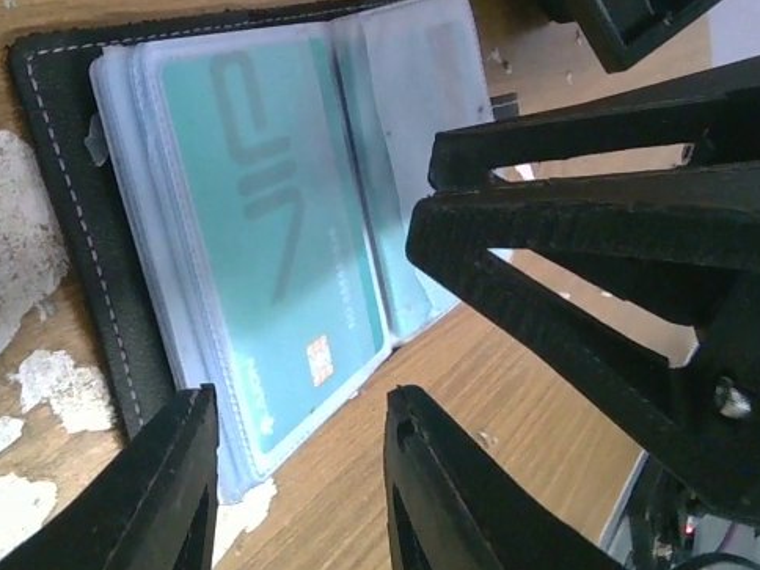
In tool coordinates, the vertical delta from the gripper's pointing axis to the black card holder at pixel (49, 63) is 4.7 centimetres up.
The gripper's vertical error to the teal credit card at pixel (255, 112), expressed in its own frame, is 3.2 centimetres up.
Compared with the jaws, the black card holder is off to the left.
